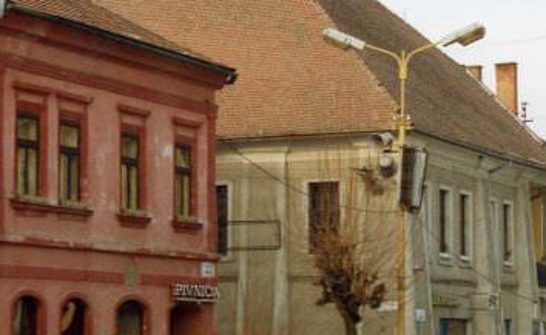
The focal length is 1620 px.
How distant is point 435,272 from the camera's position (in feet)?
152

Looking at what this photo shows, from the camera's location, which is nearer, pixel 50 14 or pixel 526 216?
pixel 50 14

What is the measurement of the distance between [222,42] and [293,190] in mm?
6053

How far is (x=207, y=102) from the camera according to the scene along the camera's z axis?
38.3 m

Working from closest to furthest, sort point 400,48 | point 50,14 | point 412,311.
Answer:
point 50,14 < point 412,311 < point 400,48

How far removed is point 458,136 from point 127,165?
15557 millimetres

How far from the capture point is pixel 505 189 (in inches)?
2102

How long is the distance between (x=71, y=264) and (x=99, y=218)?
1484mm

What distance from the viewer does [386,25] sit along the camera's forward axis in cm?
5552

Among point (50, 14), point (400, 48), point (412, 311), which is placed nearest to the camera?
point (50, 14)

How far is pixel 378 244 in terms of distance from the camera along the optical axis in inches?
1675

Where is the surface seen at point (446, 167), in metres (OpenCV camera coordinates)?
(5.07, 0.00, 47.79)

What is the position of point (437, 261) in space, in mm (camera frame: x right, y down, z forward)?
(4670, 2678, 46472)

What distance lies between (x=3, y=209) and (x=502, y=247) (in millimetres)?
25408

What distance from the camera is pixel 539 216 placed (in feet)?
193

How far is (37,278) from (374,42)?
72.7ft

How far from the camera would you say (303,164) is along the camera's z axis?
148 feet

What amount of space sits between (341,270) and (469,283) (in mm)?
17868

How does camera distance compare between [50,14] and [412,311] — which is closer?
[50,14]

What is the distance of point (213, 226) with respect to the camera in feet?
126

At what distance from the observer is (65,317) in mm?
32900

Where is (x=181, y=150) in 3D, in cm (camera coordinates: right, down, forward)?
(-211, -39, 3729)
